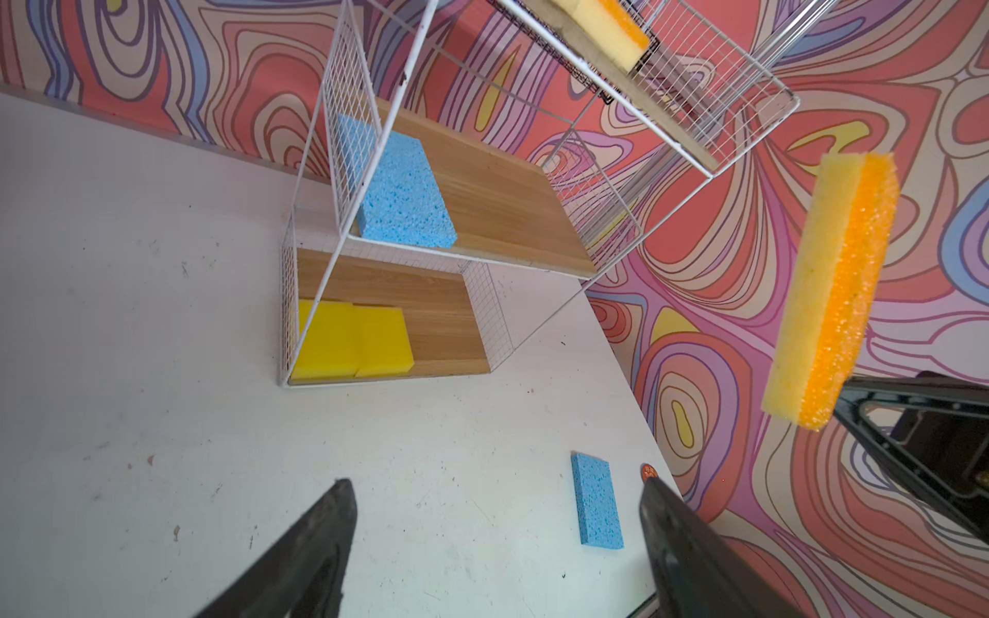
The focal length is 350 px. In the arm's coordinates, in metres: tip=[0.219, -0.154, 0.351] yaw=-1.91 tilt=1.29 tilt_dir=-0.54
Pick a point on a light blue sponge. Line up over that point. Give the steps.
Light blue sponge: at (403, 215)
Where the gripper would land: (267, 610)
Offset right in the picture ≈ -0.030 m, ignoring height (the point only appears right of the landing spot because of the viewpoint)
Offset up in the picture ≈ 0.200 m
Picture right, in the arm's axes = (cos(yaw), sin(yaw)) = (cos(-1.91), sin(-1.91)) = (-0.333, -0.943)
Picture up, in the arm's axes = (-sin(yaw), cos(yaw)) = (0.943, -0.333)
Move = offset right × picture right + offset up × picture up = -0.030 × (-0.333, -0.943) + 0.200 × (0.943, -0.333) = (0.199, -0.038) m
New position = tip + move = (0.219, -0.154) + (0.199, -0.038) = (0.418, -0.192) m
Distance to move = √(0.199² + (-0.038)²) = 0.203 m
Lined up to begin with (within 0.02 m)? 0.203 ≥ 0.02, so no
